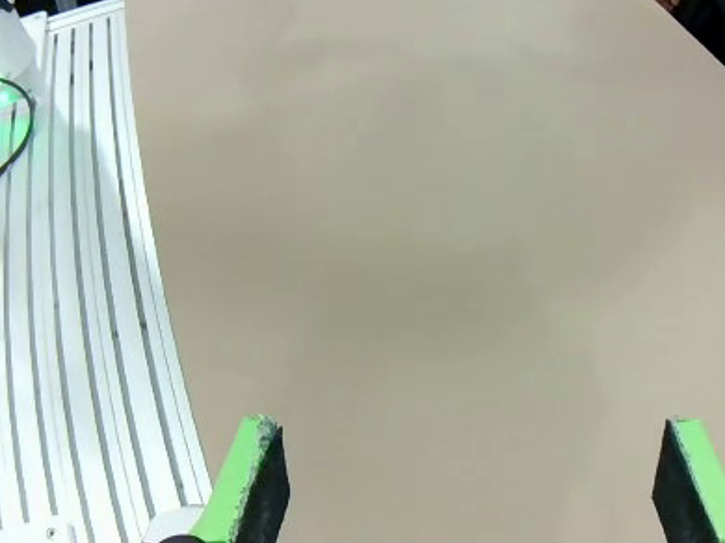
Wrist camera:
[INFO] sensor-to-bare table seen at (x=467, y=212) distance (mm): 512
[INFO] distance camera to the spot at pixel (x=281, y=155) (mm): 554
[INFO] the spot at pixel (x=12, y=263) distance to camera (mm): 681
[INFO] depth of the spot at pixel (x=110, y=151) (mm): 779
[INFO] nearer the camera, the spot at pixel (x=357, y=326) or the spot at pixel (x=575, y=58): spot at pixel (x=357, y=326)
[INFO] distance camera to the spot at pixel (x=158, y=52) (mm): 651
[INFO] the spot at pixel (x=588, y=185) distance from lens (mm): 528
